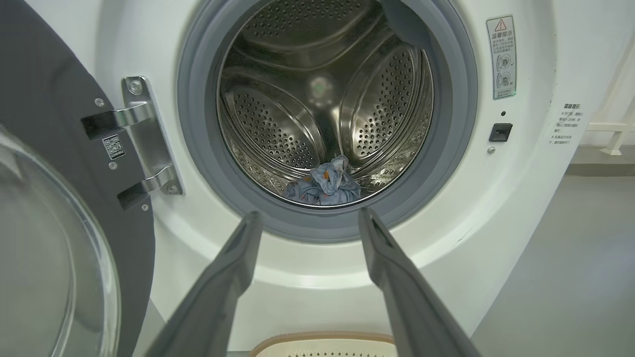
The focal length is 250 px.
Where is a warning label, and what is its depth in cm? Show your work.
Pixel: (502, 57)
Edge pixels: (499, 17), (507, 97)
Apparent size = sqrt((507 - 499)^2 + (97 - 17)^2) = 80 px
Actual size: about 8.3 cm
Depth = focal length * actual size / apparent size = 250 * 8.3 / 80 = 25.9 cm
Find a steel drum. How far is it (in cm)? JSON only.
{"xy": [322, 98], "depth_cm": 60.0}
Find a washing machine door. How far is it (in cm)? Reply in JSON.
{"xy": [44, 98], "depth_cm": 15.8}
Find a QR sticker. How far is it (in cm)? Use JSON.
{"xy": [113, 147], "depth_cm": 21.6}
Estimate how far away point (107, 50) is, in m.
0.220
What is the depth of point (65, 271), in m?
0.181
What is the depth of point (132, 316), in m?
0.241
